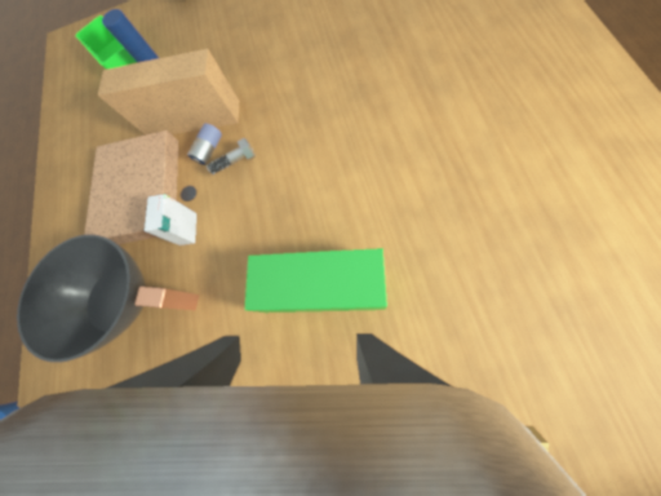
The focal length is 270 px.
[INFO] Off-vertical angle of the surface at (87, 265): 32°
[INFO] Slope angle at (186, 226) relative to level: 90°
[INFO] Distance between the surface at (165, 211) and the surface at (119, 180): 0.128 m
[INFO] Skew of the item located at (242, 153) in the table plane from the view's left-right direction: 27°
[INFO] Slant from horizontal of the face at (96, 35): 90°
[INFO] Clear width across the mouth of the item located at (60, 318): 0.131 m
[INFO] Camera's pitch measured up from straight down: 18°
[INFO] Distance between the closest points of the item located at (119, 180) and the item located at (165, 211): 0.008 m
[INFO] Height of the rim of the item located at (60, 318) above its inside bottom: 0.051 m
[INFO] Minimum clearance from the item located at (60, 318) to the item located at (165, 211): 0.032 m
